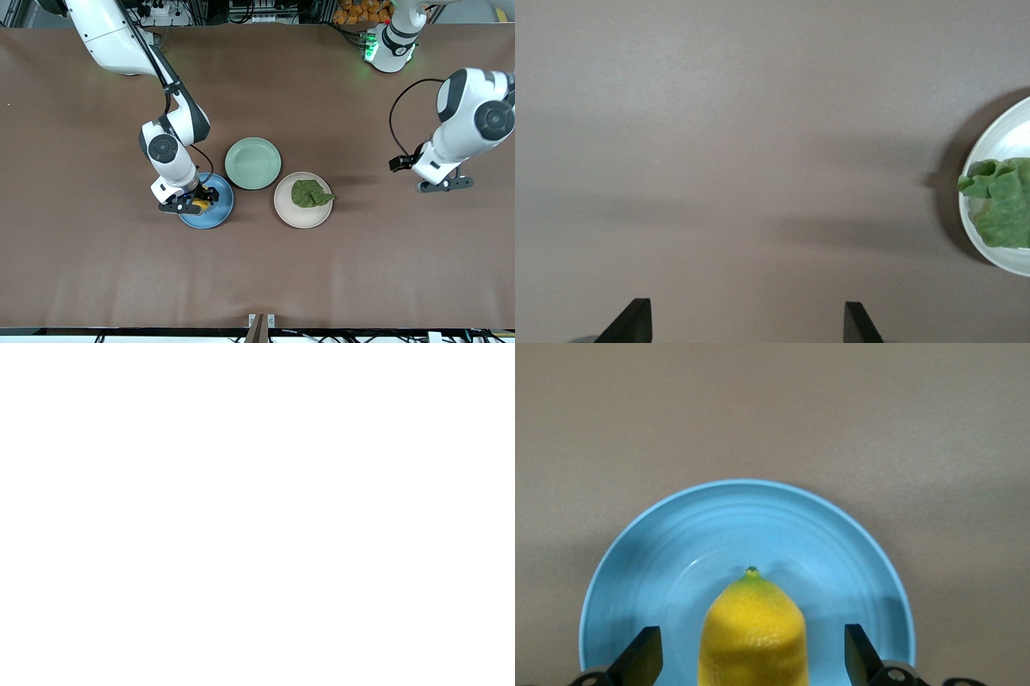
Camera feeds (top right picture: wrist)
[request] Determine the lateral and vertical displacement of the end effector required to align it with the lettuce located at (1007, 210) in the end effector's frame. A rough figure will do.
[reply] 10 inches right, 1 inch up
